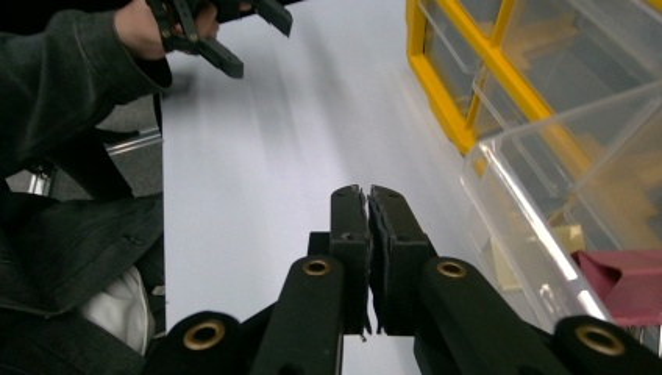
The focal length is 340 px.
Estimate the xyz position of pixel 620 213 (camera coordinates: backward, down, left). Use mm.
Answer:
(-182, 14, -157)

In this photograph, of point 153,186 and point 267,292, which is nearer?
point 267,292

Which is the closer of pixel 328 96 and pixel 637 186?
pixel 637 186

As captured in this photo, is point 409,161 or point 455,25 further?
point 409,161

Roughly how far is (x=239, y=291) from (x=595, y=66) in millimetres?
303

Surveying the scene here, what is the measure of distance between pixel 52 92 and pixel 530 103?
1.463 ft

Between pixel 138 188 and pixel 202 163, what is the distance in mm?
852

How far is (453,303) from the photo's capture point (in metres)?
0.060

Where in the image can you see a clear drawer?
(562, 227)

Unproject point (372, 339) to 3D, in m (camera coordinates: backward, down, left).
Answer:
(-0.274, 0.123, -0.034)

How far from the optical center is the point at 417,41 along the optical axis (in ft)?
1.250

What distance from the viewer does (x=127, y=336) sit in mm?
339

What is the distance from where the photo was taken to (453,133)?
339mm

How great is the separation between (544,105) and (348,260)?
20.9 cm

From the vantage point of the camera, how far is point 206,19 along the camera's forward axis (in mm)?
338

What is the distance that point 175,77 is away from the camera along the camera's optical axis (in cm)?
46.7

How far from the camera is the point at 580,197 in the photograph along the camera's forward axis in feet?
0.662

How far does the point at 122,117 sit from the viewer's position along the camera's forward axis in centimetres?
123.8
